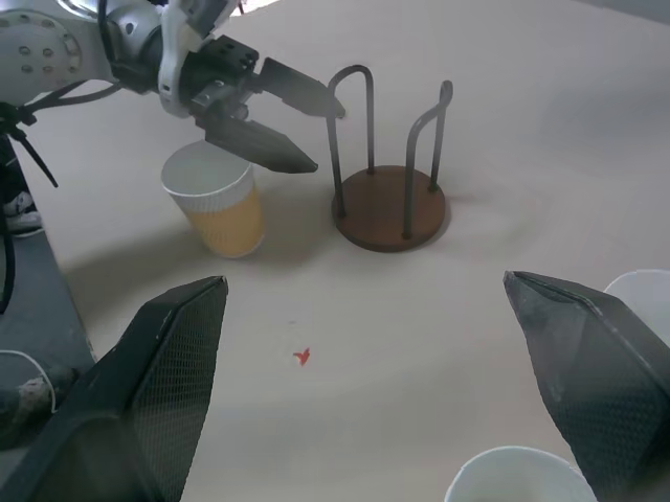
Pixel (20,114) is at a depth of 0.29m.
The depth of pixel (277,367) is 0.30m.
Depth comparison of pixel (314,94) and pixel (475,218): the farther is pixel (475,218).
